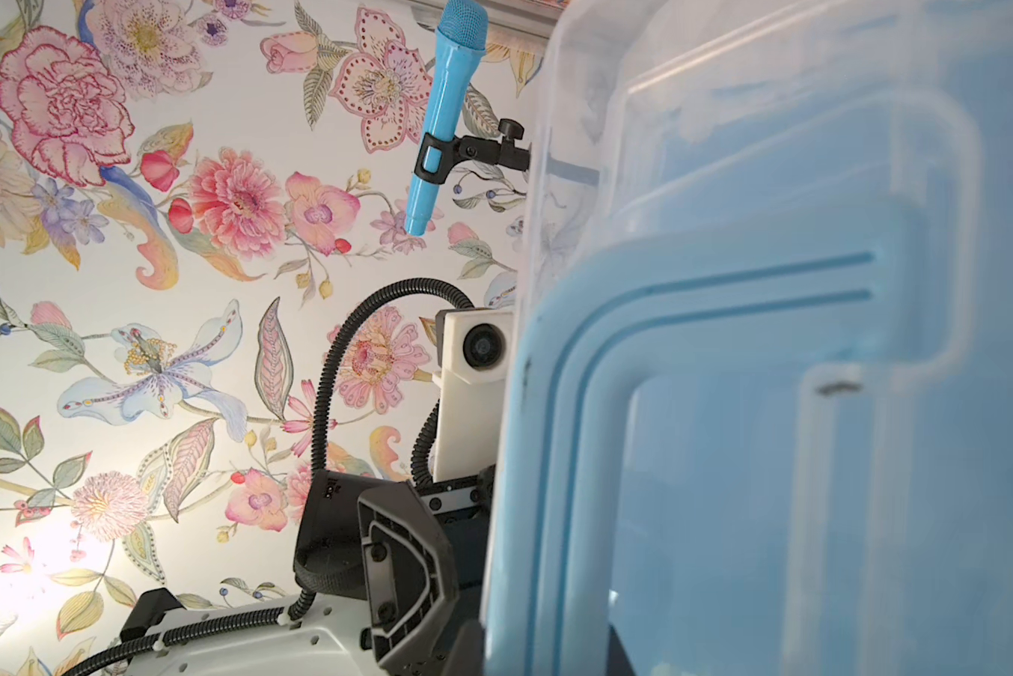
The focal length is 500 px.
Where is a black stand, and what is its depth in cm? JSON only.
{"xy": [489, 152], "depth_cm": 55.2}
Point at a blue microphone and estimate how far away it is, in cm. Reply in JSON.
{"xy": [464, 17], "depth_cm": 46.4}
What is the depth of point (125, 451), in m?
0.707
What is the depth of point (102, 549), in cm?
72.2
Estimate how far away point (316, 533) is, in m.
0.285
